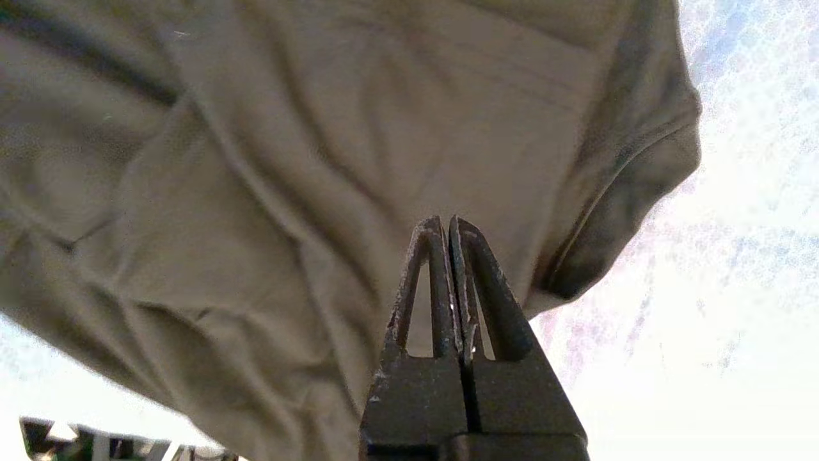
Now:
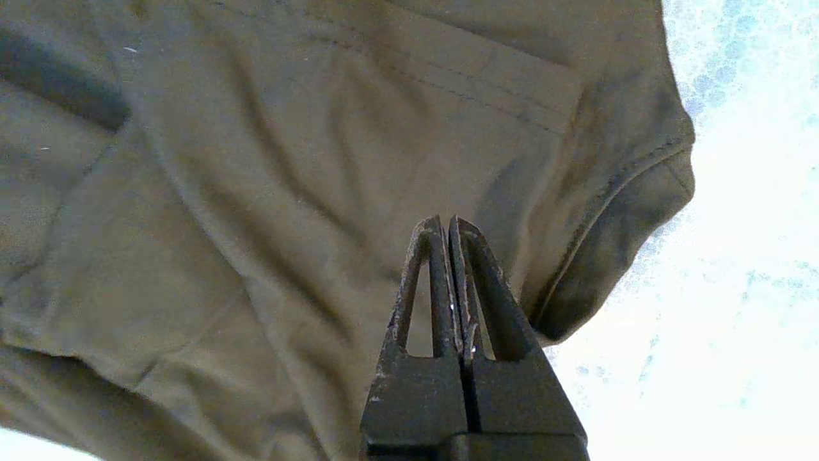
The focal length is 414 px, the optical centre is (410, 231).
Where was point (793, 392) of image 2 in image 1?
[777, 348]
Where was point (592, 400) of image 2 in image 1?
[593, 357]
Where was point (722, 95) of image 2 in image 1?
[722, 66]
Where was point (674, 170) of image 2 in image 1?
[679, 143]
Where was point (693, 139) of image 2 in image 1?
[698, 113]
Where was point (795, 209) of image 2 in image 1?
[788, 178]
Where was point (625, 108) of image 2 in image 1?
[632, 80]
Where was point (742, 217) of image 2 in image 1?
[738, 185]
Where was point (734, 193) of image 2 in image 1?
[731, 162]
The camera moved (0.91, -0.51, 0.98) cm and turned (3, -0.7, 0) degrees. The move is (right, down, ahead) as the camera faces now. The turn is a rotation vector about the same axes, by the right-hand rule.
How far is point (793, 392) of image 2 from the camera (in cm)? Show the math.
Same point in image 1: (777, 348)
Lens distortion: small
With the camera's turn undone = (777, 348) rotated by (-3, 0.7, 0) degrees = (792, 373)
Disparity in y = 373 − 392 = -19 px
Pixels from centre = 373 − 231 = 142 px
Depth = (focal length × move down − pixels from centre × move ahead) ÷ disparity = (414 × (-0.51) − 142 × 0.98) ÷ (-19) = (-211.14 − 139.16) ÷ (-19) = -350.3 ÷ (-19) = 18.4 cm
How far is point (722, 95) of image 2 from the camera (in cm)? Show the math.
Same point in image 1: (722, 66)
Lens distortion: small
With the camera's turn undone = (722, 66) rotated by (-3, 0.7, 0) degrees = (724, 89)
Disparity in y = 89 − 95 = -6 px, too small to triangulate
Estimated depth ≈ 15.8 cm
